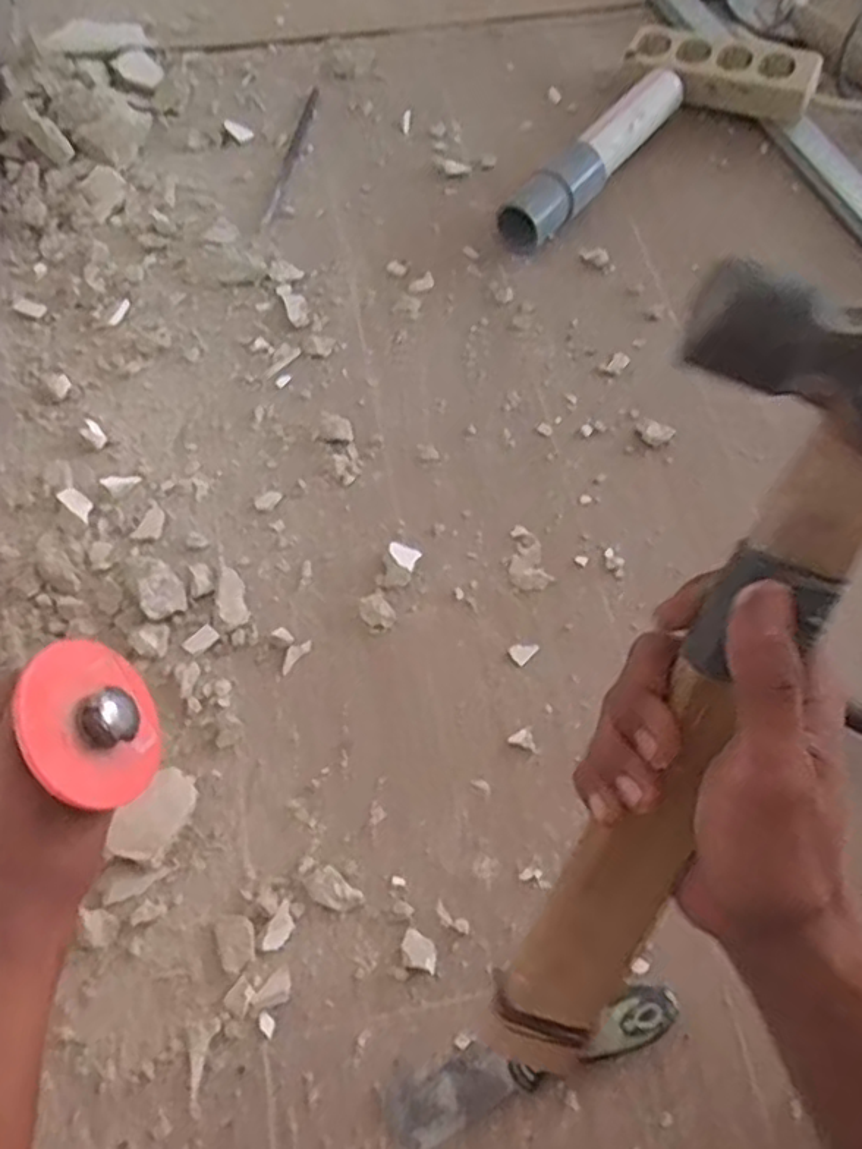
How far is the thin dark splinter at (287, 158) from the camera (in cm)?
88.2
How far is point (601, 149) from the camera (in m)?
0.824
